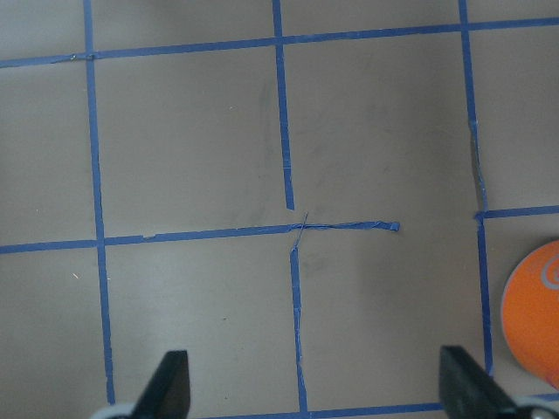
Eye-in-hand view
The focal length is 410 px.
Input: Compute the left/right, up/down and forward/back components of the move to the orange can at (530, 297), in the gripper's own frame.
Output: right 0.266 m / down 0.070 m / forward 0.291 m
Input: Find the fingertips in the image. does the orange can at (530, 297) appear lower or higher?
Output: higher
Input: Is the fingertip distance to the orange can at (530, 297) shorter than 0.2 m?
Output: no
